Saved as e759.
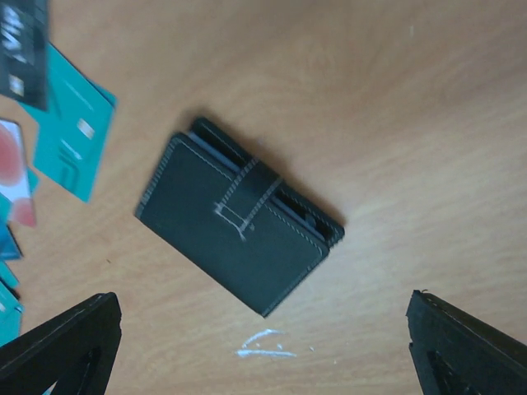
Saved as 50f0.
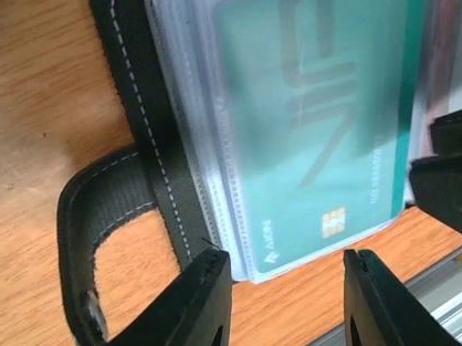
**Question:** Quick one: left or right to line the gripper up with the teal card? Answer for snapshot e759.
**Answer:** left

